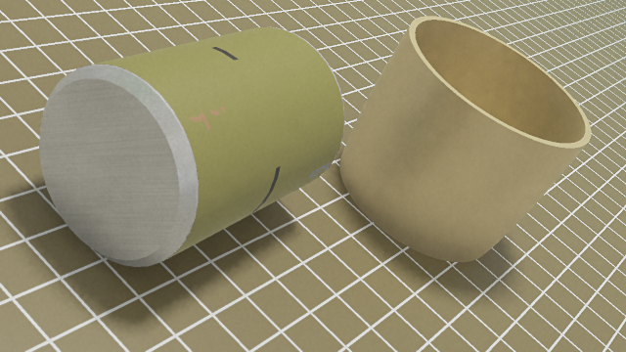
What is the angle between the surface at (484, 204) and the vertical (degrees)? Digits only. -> 3
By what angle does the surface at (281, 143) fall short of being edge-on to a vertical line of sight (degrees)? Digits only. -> 35
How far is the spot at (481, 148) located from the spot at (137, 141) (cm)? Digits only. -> 16.4
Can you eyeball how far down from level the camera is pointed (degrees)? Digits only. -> 31
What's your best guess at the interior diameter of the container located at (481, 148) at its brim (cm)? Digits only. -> 9.7
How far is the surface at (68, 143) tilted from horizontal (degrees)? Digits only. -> 90
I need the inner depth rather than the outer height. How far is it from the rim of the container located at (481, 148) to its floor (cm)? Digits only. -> 7.8
